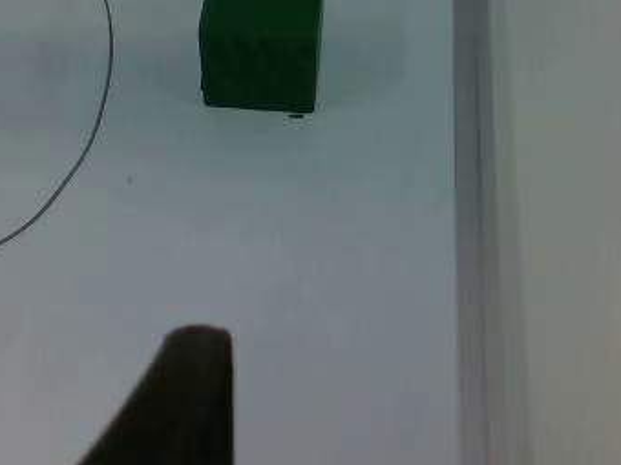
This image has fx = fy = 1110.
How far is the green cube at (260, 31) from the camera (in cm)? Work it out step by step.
Real size ~ 4.9 cm
Edge pixels: (199, 27), (319, 35)
Apparent size = sqrt((319 - 199)**2 + (35 - 27)**2) = 120 px
Depth = focal length * real size / apparent size = 1110 * 4.9 / 120 = 45.3 cm
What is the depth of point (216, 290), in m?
0.427
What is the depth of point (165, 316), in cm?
42.1
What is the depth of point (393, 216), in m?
0.448
